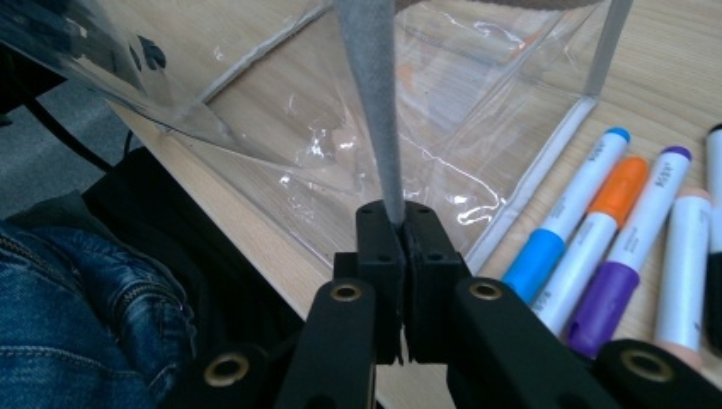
Prompt: closer one? point (239, 23) / point (326, 391)
A) point (239, 23)
B) point (326, 391)
Response: B

Prompt: Which of point (201, 128) and point (498, 295) is at the front, depth-wise?
A) point (201, 128)
B) point (498, 295)
Response: B

Prompt: So how far away from us is point (22, 288) in this picture?
A) 10.5 cm
B) 17.1 cm
C) 27.8 cm
Response: B

Prompt: how far away is point (470, 86) from the camera in this shot
A) 13.2 cm
B) 6.6 cm
C) 3.3 cm
D) 26.5 cm
Response: D

Prompt: How far off is point (470, 365) from whoever took this picture?
A) 9.8 cm
B) 6.4 cm
Response: B

Prompt: need distance point (498, 295) to point (470, 365)
Response: 1.4 cm

